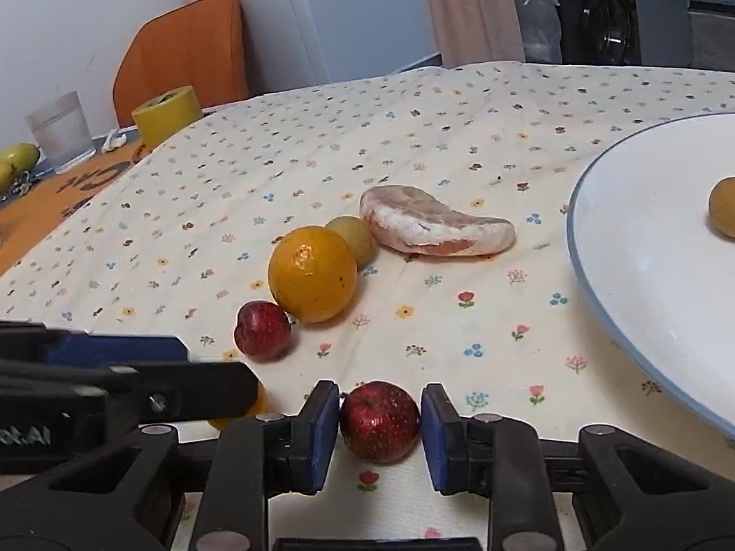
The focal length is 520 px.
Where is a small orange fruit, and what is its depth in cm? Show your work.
Location: (314, 274)
Opposite edges: (281, 241), (346, 306)
Size in the image = sqrt((346 - 281)**2 + (306 - 241)**2) = 92 px
True size ~ 3.8 cm
Distance = focal length * true size / size in the image = 520 * 3.8 / 92 = 21.5 cm
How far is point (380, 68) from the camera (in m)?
1.086
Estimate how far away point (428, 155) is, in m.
0.320
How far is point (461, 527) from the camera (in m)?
0.133
